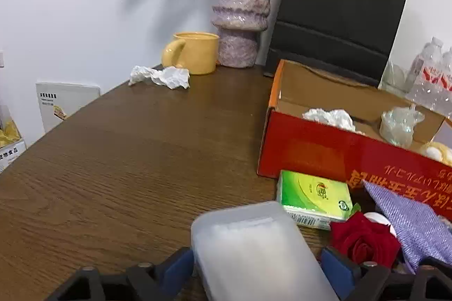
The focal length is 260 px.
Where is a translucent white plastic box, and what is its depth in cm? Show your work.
Pixel: (260, 262)
Edge pixels: (204, 288), (311, 251)
Apparent size = sqrt((311 - 204)^2 + (288 - 251)^2) = 113 px
Real size ≈ 5.9 cm
Depth = focal length * real size / apparent size = 260 * 5.9 / 113 = 13.6 cm
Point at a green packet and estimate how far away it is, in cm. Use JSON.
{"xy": [312, 195], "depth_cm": 21.8}
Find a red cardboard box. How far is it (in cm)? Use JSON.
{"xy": [329, 153], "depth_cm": 22.9}
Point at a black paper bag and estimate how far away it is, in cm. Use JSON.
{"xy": [336, 14], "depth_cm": 43.6}
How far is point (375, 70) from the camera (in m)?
0.490
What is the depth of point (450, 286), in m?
0.070
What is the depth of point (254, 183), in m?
0.251
